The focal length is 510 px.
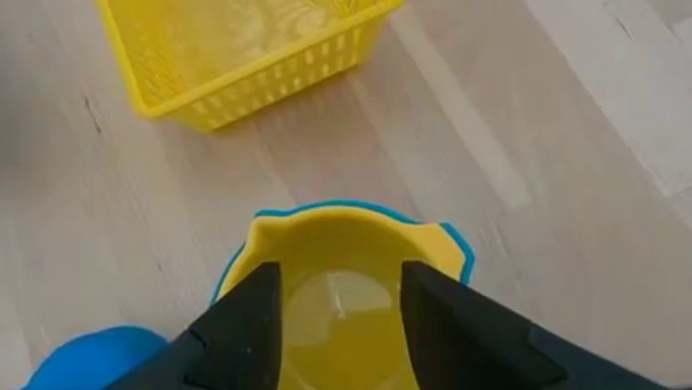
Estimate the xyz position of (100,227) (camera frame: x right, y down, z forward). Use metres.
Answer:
(-0.116, 0.016, 0.231)

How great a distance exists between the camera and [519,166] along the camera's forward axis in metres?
0.230

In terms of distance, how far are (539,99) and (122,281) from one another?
0.206 m

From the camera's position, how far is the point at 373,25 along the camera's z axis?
20.6 cm

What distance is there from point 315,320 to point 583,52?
171 mm

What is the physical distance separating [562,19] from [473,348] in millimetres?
219

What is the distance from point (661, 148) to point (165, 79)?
8.56 inches

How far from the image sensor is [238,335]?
0.069 m

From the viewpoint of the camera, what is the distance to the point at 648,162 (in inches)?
8.98

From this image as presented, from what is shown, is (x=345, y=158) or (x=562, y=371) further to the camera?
(x=345, y=158)

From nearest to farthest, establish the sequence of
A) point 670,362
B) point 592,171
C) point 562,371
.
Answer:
1. point 562,371
2. point 670,362
3. point 592,171

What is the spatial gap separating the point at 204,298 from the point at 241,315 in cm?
15.4

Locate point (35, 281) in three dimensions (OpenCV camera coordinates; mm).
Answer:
(-145, 40, 225)

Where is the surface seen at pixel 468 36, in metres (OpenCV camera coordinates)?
(0.058, -0.075, 0.249)

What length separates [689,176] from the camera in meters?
0.225

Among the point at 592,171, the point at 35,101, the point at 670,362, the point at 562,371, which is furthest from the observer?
the point at 35,101

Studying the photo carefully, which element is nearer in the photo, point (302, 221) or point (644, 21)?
point (302, 221)

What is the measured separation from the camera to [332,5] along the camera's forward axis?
256 millimetres

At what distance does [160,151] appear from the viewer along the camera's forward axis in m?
0.240

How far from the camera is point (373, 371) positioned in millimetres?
191

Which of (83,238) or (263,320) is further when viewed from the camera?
(83,238)

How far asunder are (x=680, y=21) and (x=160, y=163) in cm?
24.9

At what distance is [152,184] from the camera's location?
23.6 centimetres
